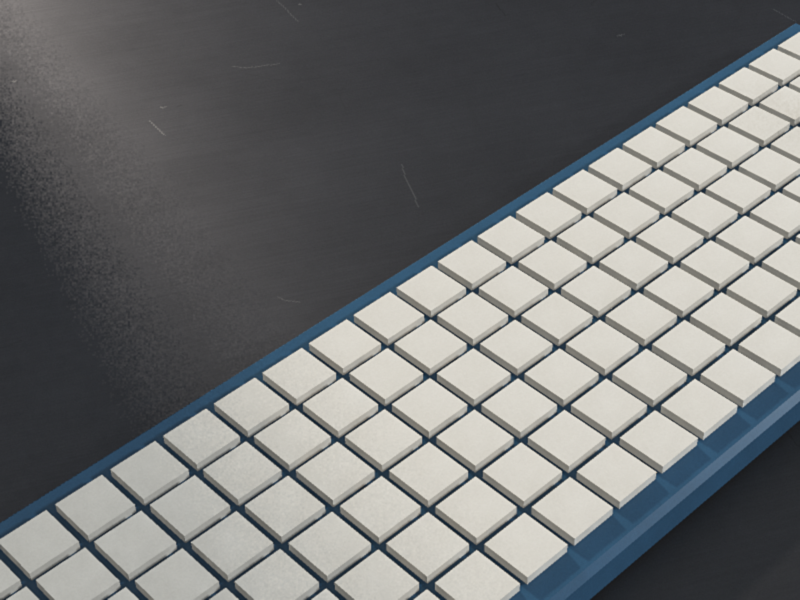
- Work out how far point (147, 556) is from the camera's viewpoint. Give it in millimetres. Reply in plain English.
- Roughly 415mm.
- Is the camera more than 220mm away from point (794, 390)? Answer yes or no.
- yes
- How far is it from point (728, 291) over to point (147, 556) in millimetres? Reply in plain English.
- About 206mm, straight-line.
- Is point (50, 177) in excess of 340mm from the lens? Answer yes or no.
- yes
- Estimate the camera's range to point (728, 291). Give it in millimetres. Reply in plain English.
- Roughly 494mm from the viewpoint.
